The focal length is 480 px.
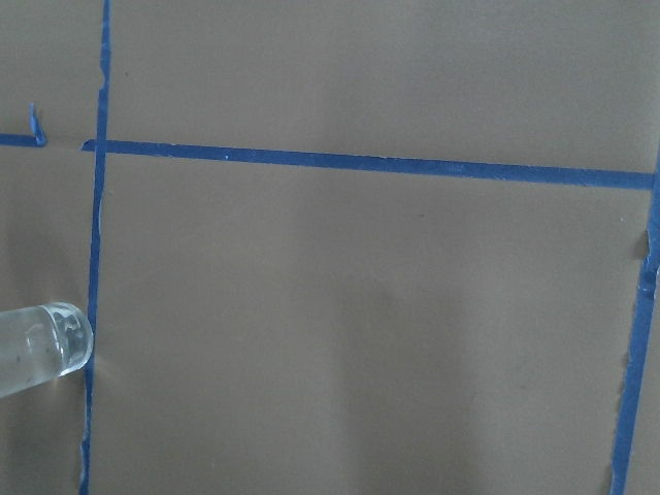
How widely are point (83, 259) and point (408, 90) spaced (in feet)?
0.968

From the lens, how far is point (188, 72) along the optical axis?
0.363 metres

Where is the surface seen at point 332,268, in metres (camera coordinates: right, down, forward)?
(0.001, 0.016, 0.343)

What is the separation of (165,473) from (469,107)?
36.6 centimetres

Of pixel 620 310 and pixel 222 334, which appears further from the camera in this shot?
pixel 222 334

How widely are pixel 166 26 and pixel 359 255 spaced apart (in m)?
0.230

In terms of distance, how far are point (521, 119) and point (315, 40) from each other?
0.493 feet

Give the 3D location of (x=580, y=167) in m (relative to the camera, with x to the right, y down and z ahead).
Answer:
(0.155, -0.049, 0.296)

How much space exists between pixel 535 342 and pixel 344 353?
5.06 inches

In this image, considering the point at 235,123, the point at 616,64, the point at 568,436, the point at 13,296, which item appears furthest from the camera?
the point at 13,296

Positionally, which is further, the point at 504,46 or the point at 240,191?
the point at 240,191

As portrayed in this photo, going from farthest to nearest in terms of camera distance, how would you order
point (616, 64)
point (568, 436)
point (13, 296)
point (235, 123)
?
point (13, 296), point (235, 123), point (568, 436), point (616, 64)

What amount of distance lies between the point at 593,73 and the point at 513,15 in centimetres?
6.1

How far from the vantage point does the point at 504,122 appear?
12.06 inches

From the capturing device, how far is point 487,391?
32.0cm

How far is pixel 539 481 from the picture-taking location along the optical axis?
314 mm

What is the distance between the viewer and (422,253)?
32.5 centimetres

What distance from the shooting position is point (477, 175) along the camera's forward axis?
12.31 inches

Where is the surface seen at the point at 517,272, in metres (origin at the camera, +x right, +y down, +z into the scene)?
(0.121, 0.017, 0.310)

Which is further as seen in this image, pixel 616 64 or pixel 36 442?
pixel 36 442

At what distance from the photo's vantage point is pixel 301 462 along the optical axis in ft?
1.175

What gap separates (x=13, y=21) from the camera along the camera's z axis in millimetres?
403

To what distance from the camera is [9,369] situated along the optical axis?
331 millimetres
